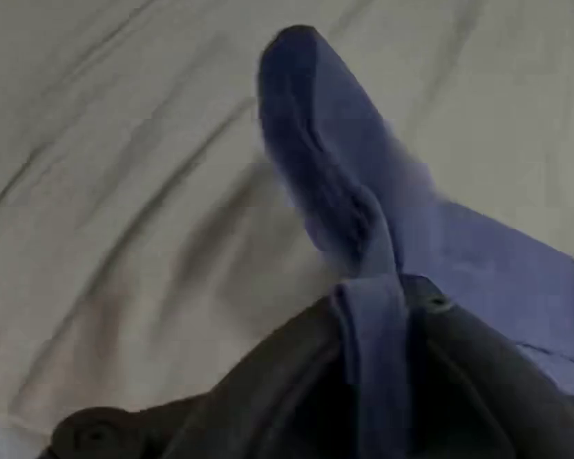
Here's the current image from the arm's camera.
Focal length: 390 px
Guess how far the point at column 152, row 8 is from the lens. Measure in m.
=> About 0.180 m
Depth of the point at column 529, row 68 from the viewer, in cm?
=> About 32.0 cm
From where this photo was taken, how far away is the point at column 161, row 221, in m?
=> About 0.180 m
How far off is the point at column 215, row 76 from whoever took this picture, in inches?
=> About 7.6 in
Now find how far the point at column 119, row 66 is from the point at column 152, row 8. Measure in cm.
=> About 3.8 cm
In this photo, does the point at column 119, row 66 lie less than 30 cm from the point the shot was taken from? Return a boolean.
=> True
